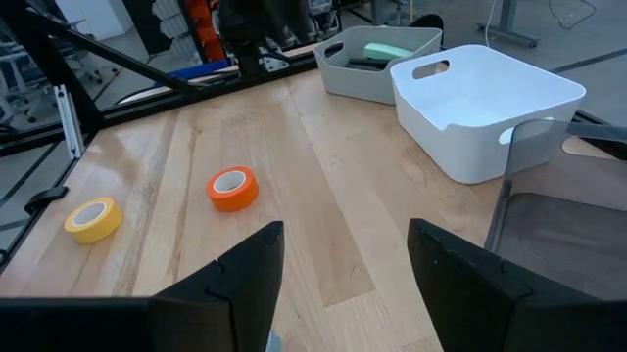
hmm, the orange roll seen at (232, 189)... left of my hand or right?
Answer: left
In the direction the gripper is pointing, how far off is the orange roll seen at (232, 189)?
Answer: 25.9 centimetres
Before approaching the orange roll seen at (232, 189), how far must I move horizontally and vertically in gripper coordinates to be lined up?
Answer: left by 11.0 centimetres; down by 9.4 centimetres
